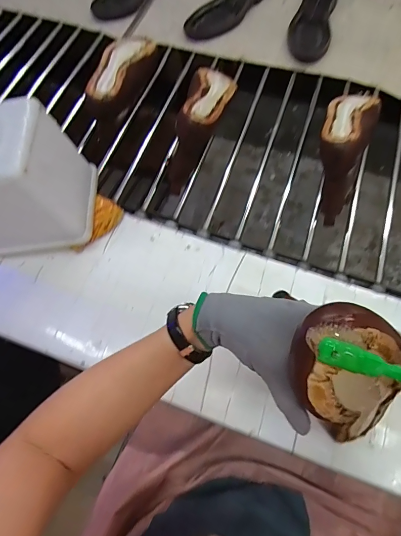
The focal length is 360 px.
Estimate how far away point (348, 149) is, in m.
0.568
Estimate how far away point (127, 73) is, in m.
0.697
